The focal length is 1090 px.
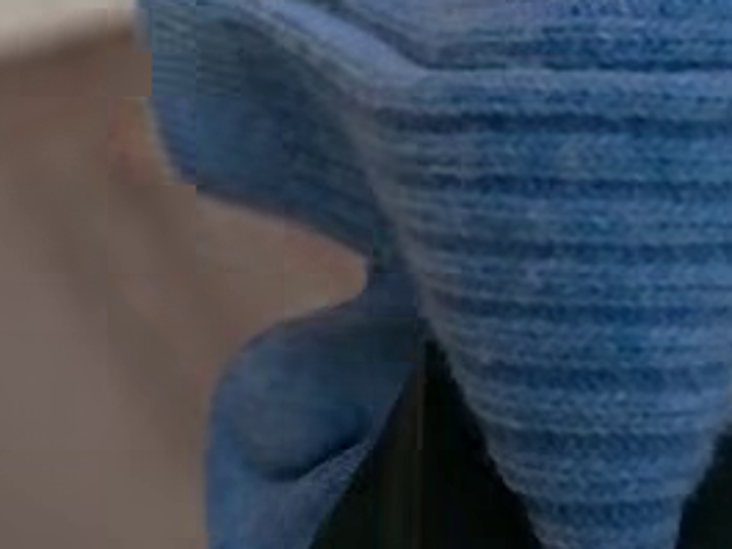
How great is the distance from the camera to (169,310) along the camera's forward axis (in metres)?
0.250

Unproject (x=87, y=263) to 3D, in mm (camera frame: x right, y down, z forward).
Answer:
(-60, -3, 240)

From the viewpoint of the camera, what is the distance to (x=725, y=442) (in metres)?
0.068

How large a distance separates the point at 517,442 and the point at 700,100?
22 millimetres

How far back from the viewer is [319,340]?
0.108 meters

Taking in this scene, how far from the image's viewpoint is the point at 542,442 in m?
0.060

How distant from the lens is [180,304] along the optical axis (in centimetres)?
25.2

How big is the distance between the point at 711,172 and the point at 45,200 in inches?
7.90

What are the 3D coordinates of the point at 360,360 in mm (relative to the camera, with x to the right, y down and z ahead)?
(0, 8, 104)

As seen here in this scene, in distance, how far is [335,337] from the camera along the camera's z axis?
0.349ft

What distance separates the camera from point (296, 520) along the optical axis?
0.104m

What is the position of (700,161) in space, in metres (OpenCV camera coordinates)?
(0.018, -0.006, 0.056)

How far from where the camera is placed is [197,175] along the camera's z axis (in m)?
0.103

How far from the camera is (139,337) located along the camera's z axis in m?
0.244
